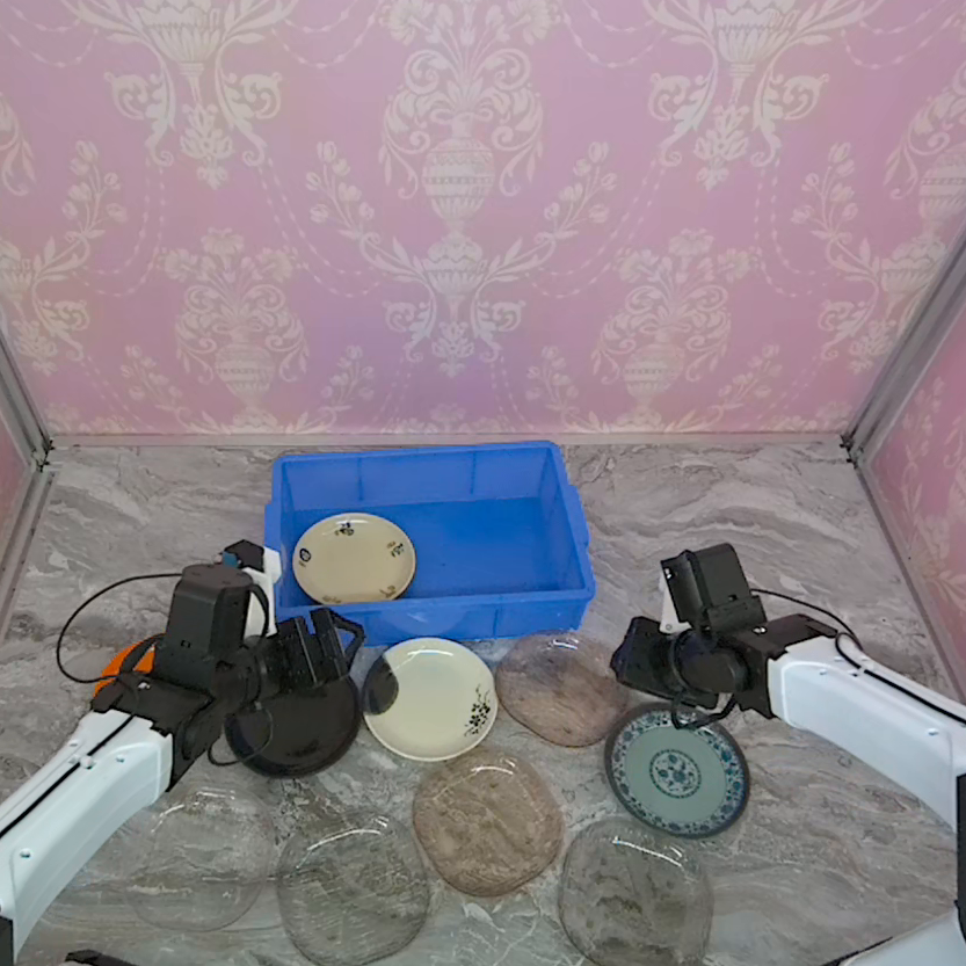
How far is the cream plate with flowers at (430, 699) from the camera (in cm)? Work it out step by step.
Opposite edges: (362, 699), (498, 699)
Actual span ≈ 15.3 cm
Apparent span = 498 - 362 = 136 px
Focal length ≈ 860 px
Depth = focal length × actual span / apparent span = 860 × 15.3 / 136 = 96.8 cm
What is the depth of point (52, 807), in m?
0.51
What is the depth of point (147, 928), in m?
0.82
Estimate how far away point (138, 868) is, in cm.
85.9
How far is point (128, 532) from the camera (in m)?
1.14
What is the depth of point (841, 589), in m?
1.07
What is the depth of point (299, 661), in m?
0.76
